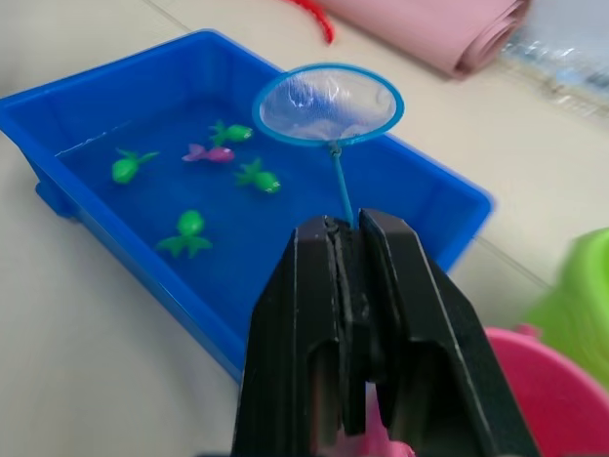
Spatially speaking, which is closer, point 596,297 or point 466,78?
point 596,297

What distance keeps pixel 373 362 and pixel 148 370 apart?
200mm

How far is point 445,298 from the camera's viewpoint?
63 millimetres

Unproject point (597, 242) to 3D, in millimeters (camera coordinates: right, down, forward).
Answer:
(152, 7, 195)

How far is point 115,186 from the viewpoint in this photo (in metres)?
0.288

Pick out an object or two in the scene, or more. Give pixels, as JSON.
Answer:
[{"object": "net", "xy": [328, 105]}]

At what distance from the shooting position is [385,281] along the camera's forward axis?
6.5cm

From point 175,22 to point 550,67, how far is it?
0.506 m

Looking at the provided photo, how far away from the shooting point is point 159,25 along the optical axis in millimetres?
487

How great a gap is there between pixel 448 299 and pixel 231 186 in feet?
0.831

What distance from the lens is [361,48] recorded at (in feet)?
1.698

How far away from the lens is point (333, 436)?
63mm

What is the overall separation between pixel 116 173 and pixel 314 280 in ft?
0.881

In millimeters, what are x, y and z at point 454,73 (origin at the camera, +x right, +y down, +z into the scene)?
(196, -203, 494)

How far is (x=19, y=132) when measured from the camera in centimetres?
24.0

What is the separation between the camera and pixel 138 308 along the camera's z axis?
24.5 cm

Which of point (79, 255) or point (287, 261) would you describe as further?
point (79, 255)

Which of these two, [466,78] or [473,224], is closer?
[473,224]
